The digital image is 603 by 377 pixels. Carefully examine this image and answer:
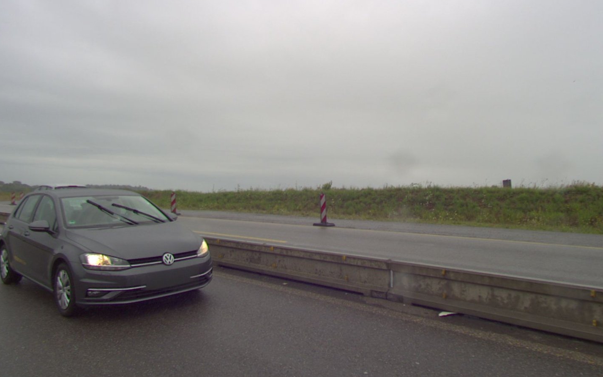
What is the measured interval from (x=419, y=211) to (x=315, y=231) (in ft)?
31.8

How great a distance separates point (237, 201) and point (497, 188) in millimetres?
18995

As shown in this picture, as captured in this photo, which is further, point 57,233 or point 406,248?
point 406,248

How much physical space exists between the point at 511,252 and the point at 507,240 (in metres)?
2.30

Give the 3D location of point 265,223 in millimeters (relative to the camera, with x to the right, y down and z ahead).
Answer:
(-1524, 1437, 18085)

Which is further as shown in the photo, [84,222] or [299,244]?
[299,244]

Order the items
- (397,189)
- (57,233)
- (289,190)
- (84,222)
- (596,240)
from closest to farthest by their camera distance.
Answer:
(57,233) → (84,222) → (596,240) → (397,189) → (289,190)

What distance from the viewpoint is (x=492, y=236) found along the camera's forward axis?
1212cm

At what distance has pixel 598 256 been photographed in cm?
821

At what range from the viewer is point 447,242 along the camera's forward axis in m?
10.8

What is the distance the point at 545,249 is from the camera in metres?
9.32

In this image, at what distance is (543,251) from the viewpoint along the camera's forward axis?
9068mm

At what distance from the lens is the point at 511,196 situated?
19894mm

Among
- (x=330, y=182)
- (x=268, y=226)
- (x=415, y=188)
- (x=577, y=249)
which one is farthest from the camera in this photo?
(x=330, y=182)

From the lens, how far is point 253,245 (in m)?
10.8

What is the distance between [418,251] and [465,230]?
543 cm

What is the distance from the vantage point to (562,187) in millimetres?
20764

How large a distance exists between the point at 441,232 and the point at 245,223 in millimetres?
8422

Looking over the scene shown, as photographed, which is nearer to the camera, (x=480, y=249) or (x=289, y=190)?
(x=480, y=249)

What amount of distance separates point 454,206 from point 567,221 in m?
5.19

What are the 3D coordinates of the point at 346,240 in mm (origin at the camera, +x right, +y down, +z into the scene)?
(1254, 1397, 11669)

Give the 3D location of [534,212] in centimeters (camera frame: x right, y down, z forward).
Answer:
(1016, 103, 1798)

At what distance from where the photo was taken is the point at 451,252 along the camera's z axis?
30.4ft
